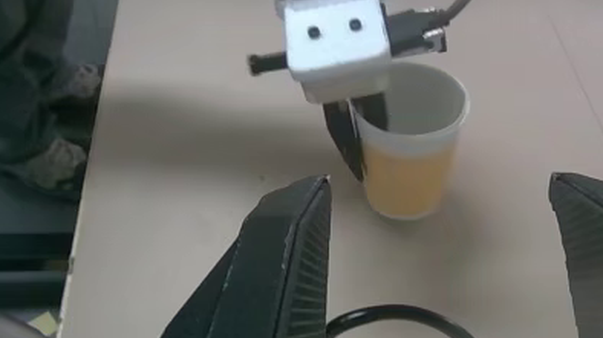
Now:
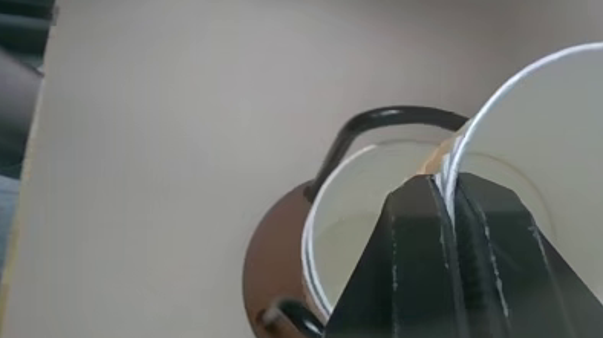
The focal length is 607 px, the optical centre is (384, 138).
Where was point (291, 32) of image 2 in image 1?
hidden
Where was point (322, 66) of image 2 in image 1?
hidden
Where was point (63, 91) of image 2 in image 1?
[78, 330]
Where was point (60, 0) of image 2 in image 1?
[74, 250]
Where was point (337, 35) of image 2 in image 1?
hidden
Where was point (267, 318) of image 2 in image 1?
out of view
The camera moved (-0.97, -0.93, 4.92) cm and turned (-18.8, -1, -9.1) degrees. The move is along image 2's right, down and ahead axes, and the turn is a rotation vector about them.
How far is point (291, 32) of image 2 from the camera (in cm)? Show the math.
Match in image 1: hidden, so can't triangulate
Depth ≈ 33.7 cm
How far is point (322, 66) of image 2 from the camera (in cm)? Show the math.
Match in image 1: hidden, so can't triangulate
Depth ≈ 33.5 cm
